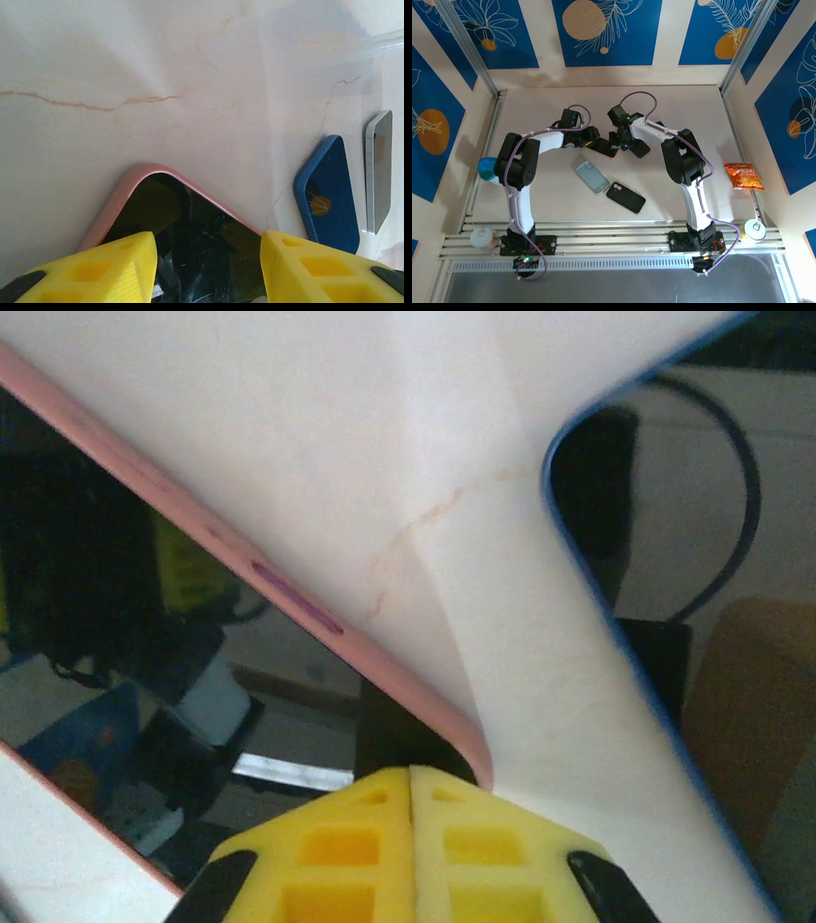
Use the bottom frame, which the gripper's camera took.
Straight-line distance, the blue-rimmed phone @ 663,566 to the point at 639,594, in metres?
0.005 metres

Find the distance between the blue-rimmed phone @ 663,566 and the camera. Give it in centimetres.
6.9 centimetres

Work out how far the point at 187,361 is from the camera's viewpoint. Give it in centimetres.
8.5 centimetres

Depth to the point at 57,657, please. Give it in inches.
3.8 inches

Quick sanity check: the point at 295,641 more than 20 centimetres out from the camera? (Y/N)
N

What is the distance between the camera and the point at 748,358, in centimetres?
6.1 centimetres

